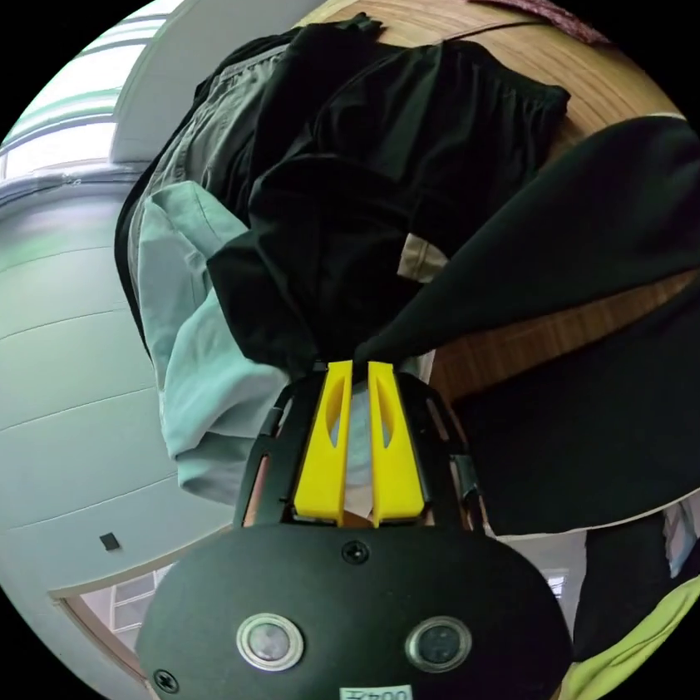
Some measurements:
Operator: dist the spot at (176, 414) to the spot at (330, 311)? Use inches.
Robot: They're about 8.8 in apart.
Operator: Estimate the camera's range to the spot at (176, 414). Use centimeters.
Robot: The depth is 23.5 cm.
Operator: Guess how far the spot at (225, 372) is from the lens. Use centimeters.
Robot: 23.7 cm, roughly.
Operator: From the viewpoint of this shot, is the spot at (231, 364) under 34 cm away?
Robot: yes
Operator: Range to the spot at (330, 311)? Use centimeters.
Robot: Close to 25.2 cm.
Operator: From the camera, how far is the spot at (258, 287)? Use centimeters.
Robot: It's roughly 23.7 cm from the lens.
